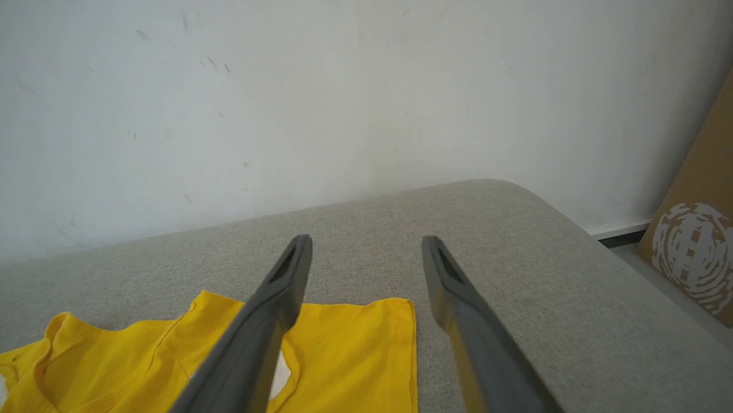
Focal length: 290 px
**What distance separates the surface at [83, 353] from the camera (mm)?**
234mm

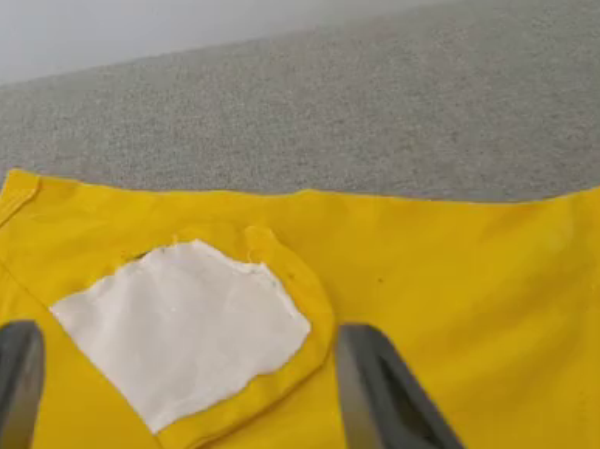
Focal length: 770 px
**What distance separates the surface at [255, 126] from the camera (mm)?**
309mm

